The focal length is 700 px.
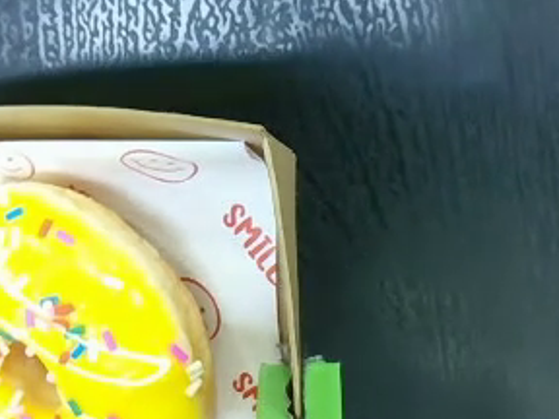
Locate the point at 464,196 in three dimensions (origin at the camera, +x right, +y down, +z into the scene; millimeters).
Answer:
(55, -4, 205)

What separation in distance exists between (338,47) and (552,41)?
0.205ft

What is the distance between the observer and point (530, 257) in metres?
0.21

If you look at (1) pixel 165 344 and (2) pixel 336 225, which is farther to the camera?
(2) pixel 336 225

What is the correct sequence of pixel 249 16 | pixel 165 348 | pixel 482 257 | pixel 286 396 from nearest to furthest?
pixel 286 396
pixel 165 348
pixel 249 16
pixel 482 257

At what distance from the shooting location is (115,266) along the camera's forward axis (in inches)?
5.88

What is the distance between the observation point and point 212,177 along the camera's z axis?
15.2 centimetres

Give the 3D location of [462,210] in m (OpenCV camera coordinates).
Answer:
(0.055, 0.000, 0.207)

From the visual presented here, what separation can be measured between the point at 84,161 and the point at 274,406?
0.07 m

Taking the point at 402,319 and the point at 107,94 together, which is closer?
the point at 107,94

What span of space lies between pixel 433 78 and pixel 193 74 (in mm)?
68

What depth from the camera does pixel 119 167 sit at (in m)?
0.15

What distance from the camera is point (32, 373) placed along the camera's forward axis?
166mm

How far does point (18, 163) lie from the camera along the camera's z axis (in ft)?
0.51

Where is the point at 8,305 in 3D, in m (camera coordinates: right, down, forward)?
(-0.064, 0.023, 0.157)

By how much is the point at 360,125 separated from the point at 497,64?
0.04 metres

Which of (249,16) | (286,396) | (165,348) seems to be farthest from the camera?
(249,16)

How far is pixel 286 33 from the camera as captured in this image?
0.19 meters

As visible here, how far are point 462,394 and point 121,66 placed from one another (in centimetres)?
15.3

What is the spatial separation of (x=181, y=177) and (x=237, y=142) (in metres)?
0.01

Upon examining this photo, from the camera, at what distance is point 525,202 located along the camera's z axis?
0.20 m

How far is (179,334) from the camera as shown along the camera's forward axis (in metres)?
0.15
